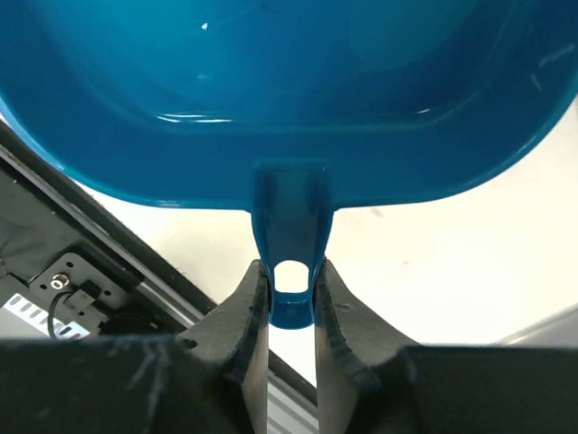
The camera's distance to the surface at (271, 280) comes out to 0.13 m.
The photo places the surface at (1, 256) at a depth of 0.34 m.
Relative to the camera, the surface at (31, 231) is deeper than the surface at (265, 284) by 0.21 m.
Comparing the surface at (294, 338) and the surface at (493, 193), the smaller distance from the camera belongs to the surface at (493, 193).
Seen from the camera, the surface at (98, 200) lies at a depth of 0.31 m.
